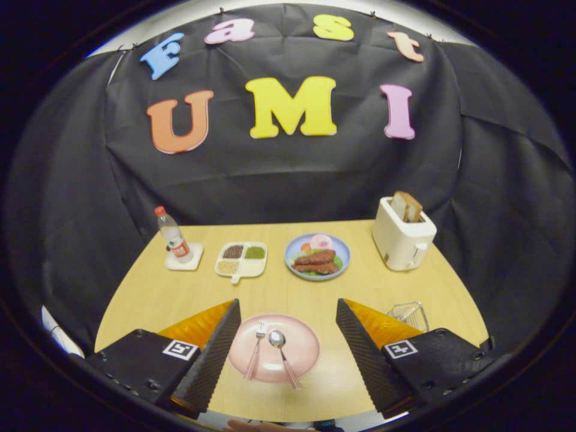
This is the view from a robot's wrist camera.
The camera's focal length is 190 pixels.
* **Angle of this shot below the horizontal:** 34°
